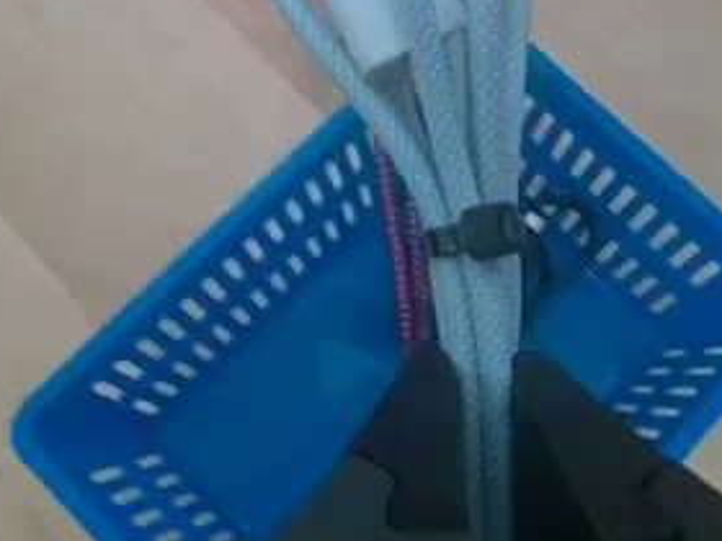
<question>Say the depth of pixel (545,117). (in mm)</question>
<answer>216 millimeters</answer>
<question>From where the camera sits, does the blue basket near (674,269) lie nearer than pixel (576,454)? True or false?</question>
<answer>false</answer>
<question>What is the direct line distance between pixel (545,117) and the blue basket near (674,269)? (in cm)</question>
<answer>5.3 centimeters</answer>
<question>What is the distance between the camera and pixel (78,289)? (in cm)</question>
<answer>25.9 centimeters</answer>
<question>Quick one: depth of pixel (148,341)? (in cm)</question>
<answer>20.5 centimeters</answer>
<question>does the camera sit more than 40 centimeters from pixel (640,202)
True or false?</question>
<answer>false</answer>
